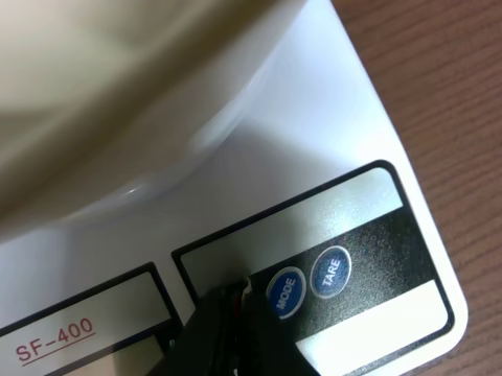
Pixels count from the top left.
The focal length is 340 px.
Query: To grasp the blue TARE button at (x=331, y=271), what opening width is needed? Round it.
Result: Somewhere near 1 cm.
